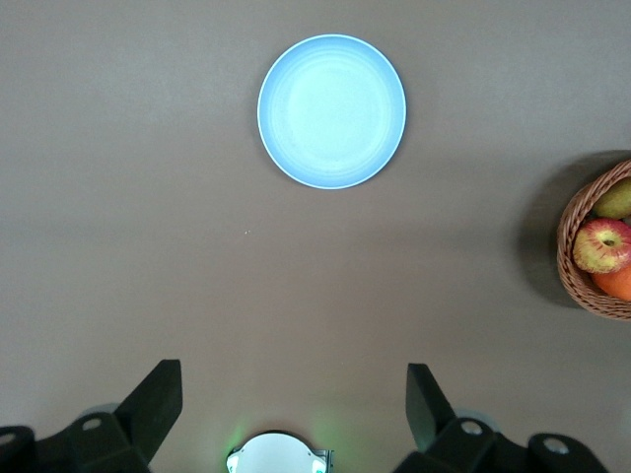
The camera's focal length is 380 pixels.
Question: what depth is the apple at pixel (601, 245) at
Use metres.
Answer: Approximately 0.491 m.

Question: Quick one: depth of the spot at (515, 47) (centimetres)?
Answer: Approximately 50.3 cm.

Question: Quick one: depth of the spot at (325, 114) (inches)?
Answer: It's 20.9 in away.

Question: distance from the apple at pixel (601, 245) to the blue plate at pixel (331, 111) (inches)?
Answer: roughly 15.6 in

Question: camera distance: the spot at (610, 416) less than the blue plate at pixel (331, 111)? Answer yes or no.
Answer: no

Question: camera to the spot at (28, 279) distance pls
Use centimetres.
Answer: Somewhere near 63.2 cm.

